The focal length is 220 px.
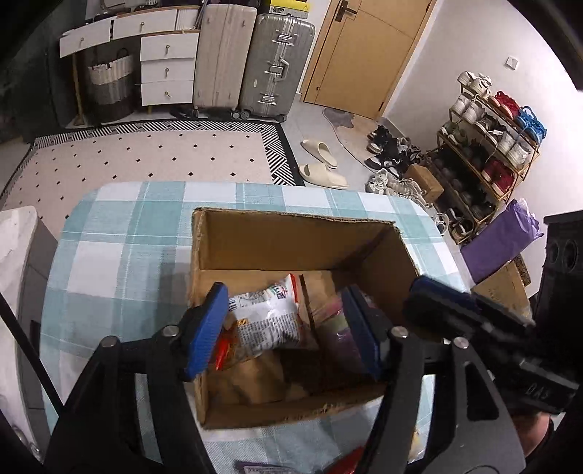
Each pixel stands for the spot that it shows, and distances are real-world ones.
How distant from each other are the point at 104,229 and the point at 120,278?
0.307 feet

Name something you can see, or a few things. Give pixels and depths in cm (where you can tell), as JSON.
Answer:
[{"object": "table", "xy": [120, 236], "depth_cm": 26.7}, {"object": "purple bag", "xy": [333, 327]}, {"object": "white snack bag", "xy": [267, 321]}, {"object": "shoe rack", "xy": [488, 145]}, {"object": "open cardboard box", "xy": [288, 240]}]

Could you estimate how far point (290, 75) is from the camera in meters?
1.29

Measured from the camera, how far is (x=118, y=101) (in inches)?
44.56

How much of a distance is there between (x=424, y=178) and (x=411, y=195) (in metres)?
0.23

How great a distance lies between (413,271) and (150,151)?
1.44 meters

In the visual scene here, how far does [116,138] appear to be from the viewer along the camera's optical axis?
1.15 metres

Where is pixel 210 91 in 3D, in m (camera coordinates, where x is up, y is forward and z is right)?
(0.975, 1.309, -0.529)

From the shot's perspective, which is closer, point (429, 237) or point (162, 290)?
point (162, 290)

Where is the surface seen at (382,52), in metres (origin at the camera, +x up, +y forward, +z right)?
(1.832, 1.614, 1.003)

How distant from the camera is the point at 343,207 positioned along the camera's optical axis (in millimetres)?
431

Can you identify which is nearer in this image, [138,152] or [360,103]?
[138,152]

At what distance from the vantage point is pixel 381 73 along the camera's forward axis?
1.84m

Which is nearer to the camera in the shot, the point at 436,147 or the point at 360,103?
the point at 436,147

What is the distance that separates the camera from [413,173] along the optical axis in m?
1.52

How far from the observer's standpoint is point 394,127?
2257 millimetres

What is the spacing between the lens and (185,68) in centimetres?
111.7

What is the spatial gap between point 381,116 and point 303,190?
2614 mm
